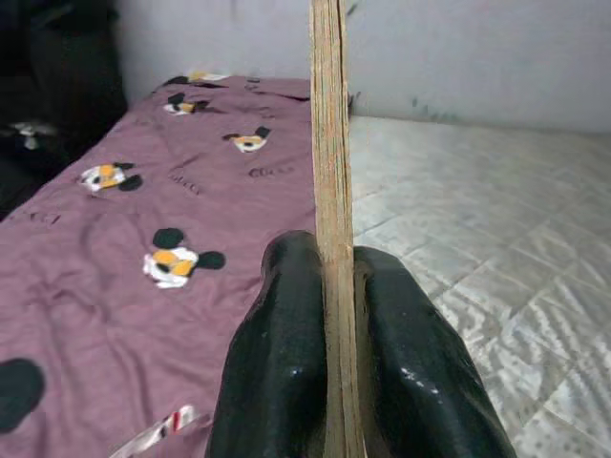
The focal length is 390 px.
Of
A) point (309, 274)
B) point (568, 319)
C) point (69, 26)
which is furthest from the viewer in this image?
point (69, 26)

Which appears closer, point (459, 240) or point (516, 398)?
point (516, 398)

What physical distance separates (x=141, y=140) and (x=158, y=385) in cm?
68.9

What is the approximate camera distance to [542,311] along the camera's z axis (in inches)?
23.97

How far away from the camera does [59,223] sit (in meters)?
0.697

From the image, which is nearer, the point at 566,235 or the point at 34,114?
the point at 566,235

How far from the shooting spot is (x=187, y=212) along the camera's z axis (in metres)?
0.739

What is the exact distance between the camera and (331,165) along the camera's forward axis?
10.1cm

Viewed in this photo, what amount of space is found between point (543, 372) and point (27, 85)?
48.55 inches

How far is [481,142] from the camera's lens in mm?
1164

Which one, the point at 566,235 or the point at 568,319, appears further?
the point at 566,235

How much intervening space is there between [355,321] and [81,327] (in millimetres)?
539

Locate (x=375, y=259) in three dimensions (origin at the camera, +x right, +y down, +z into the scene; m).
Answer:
(0.014, 0.007, 0.084)

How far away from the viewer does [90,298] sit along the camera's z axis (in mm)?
547

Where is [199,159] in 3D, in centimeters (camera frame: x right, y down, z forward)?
(-25.4, -15.8, 90.3)

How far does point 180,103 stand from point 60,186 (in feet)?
1.507

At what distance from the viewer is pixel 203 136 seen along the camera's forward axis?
39.29 inches

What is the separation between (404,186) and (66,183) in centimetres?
73.2

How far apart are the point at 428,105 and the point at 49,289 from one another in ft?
3.775

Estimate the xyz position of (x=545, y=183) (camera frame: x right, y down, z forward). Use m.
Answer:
(0.587, -0.109, 0.961)

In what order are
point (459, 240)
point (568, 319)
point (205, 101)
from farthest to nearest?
point (205, 101) → point (459, 240) → point (568, 319)

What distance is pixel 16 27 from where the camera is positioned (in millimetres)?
866

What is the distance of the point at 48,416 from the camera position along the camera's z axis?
1.365 ft
